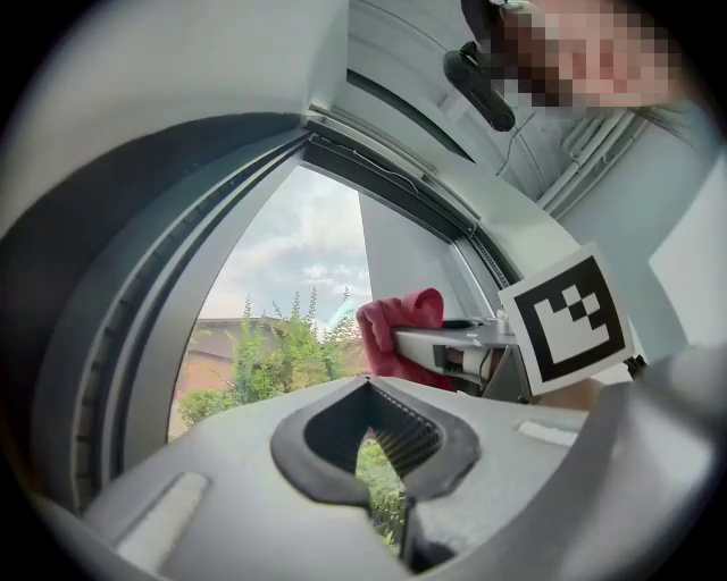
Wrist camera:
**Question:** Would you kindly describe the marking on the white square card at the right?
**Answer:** A black-and-white blocky marker pattern

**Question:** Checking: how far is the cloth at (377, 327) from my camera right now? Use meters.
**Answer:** 0.165

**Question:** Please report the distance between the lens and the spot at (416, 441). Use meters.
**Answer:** 0.061

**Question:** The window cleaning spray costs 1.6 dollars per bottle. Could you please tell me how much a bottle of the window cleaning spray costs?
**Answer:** 1.6 dollars

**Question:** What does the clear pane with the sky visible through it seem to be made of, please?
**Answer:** It seems to be made of glass.

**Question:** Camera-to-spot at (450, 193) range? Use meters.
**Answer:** 0.508

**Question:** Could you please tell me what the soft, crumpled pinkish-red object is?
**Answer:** It appears to be a cloth.

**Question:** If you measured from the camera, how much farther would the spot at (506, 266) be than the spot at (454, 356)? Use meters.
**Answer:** 0.377

